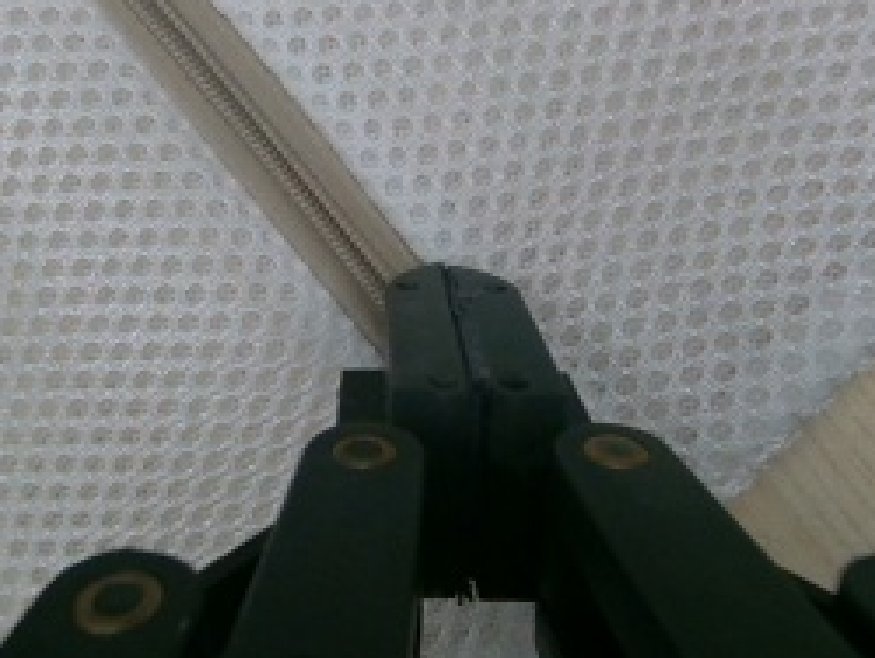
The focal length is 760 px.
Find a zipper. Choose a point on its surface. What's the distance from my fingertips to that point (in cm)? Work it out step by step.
Where the fingertips would meet: at (440, 330), depth ≈ 11.2 cm
Zipper: at (218, 78), depth ≈ 11.9 cm
Ahead = object depth - fingertip depth = 11.9 - 11.2 = 0.7 cm
Right of the fingertips ≈ -3.4 cm
Down from the fingertips ≈ -3.9 cm
Distance = sqrt(ahead^2 + right^2 + down^2) = sqrt(0.7^2 + (-3.4)^2 + (-3.9)^2) = 5.2 cm
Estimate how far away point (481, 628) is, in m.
0.09
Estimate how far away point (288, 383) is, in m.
0.10
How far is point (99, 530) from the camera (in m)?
0.11
